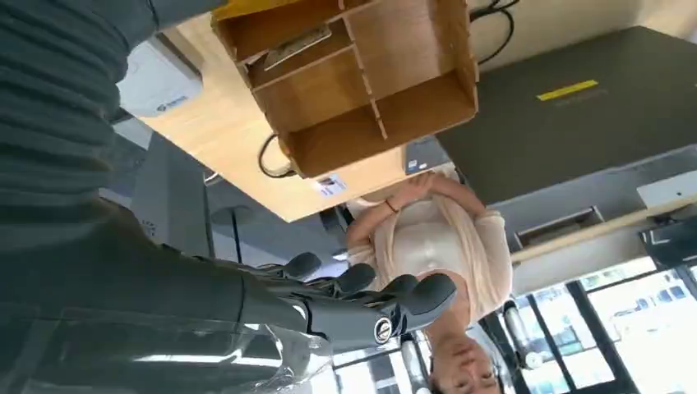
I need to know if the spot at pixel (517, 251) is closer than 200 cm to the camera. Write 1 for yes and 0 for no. 0
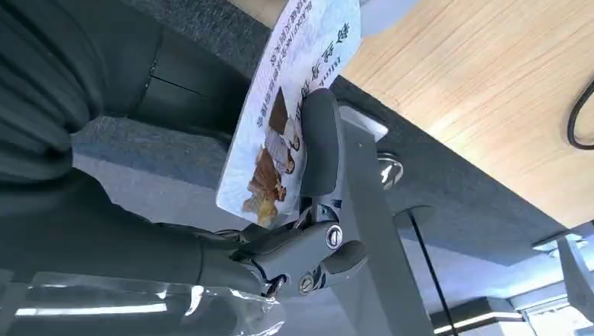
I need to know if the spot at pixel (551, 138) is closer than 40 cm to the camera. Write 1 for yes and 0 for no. 1
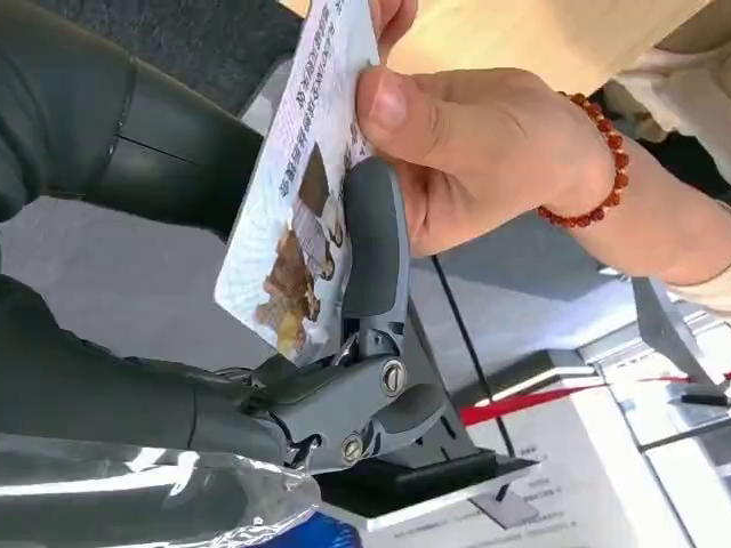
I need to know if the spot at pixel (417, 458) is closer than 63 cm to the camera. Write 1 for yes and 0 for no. 0
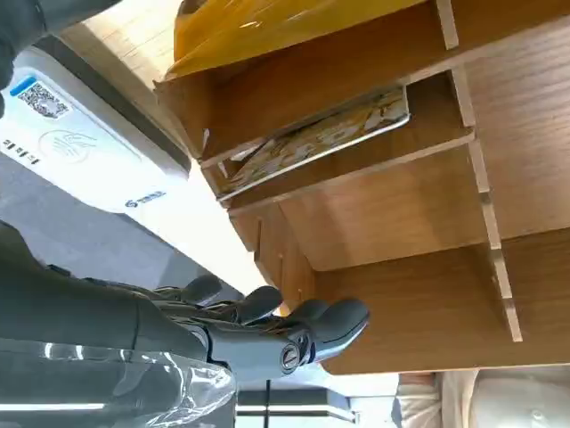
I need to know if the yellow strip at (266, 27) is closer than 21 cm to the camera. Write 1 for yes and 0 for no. 1
